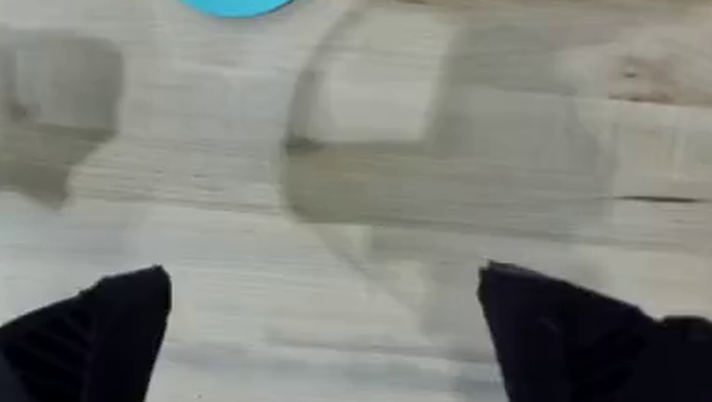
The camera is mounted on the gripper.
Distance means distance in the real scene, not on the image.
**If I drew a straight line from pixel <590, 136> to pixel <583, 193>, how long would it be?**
36 mm

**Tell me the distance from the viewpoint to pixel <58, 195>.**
434 mm

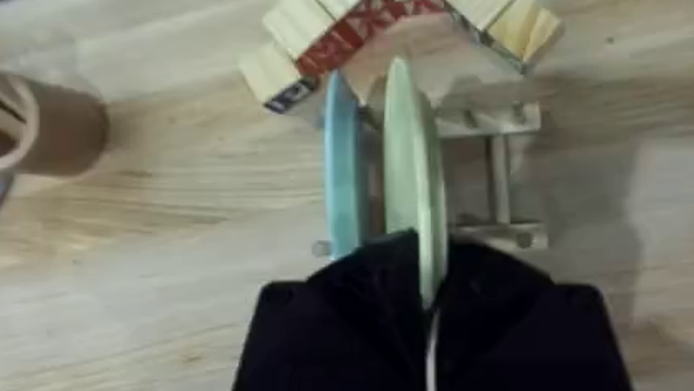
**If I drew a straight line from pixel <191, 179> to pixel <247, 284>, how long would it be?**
77 mm

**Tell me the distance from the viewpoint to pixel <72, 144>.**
396 mm

